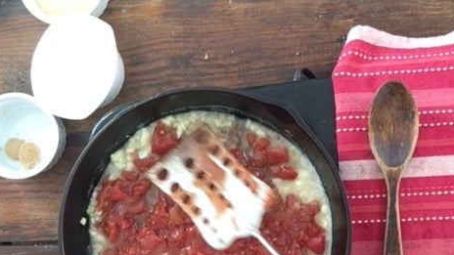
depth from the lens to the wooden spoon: 1.17 m.
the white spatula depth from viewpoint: 1.17 m.
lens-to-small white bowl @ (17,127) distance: 1.27 m.
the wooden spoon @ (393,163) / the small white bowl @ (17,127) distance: 0.41 m.
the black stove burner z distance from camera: 1.20 m.
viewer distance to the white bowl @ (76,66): 1.24 m.
